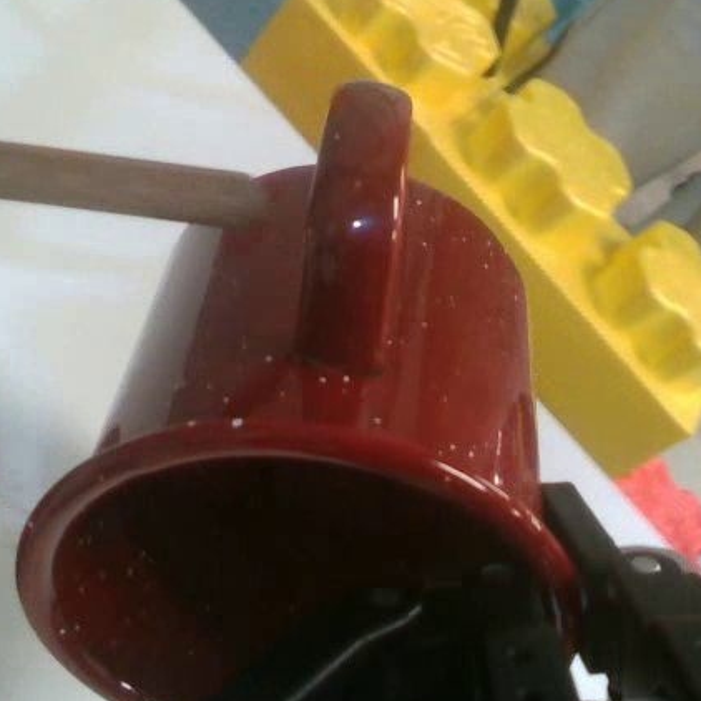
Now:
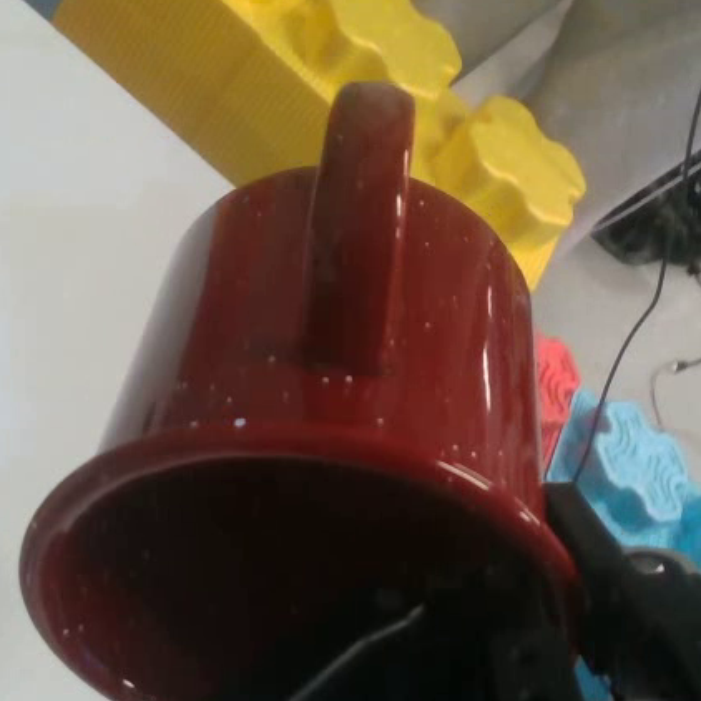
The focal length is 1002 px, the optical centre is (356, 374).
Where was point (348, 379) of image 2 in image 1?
moved
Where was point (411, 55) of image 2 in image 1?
[583, 170]
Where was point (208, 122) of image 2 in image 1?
hidden
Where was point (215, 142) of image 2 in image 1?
hidden
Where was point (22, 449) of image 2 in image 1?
hidden
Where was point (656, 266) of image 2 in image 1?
out of view
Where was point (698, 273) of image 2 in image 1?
out of view
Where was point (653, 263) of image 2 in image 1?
out of view
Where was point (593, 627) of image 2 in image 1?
on the gripper
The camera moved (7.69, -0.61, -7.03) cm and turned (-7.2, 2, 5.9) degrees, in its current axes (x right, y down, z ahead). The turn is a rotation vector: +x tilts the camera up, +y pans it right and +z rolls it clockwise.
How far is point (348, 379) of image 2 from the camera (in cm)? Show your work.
In image 1: it moved, so can't triangulate
Depth ≈ 14.2 cm
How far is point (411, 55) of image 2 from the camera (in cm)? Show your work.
In image 1: (583, 170)
Lens distortion: small
With the camera's turn undone = (583, 170) rotated by (7.2, -2, -5.9) degrees = (525, 15)
Parallax in x = 525 - 411 = 114 px
Pixels from centre = 525 - 356 = 169 px
Depth = (focal length * move right - pixels from centre * move ahead) / parallax = (1002 * 7.69 - 169 * (-7.03)) / 114 = (7705.38 - (-1188.07)) / 114 = 8893.45 / 114 = 78.0 cm
